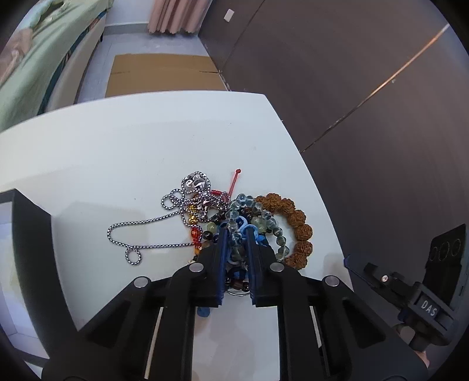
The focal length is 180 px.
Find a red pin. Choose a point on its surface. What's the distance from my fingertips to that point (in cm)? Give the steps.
Where the fingertips would meet: pixel (234, 235), depth ≈ 13.1 cm
Red pin: pixel (234, 181), depth ≈ 18.3 cm
Ahead = object depth - fingertip depth = 18.3 - 13.1 = 5.2 cm
Right of the fingertips ≈ 0.0 cm
Down from the fingertips ≈ -4.1 cm
Distance = √(ahead² + right² + down²) = √(5.2² + 0.0² + (-4.1)²) = 6.6 cm
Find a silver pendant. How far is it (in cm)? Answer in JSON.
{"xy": [196, 182], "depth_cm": 16.2}
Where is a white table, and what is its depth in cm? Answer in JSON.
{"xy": [117, 146], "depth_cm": 14.6}
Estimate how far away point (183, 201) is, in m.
0.154
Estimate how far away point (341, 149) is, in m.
0.503
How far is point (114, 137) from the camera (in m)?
0.147
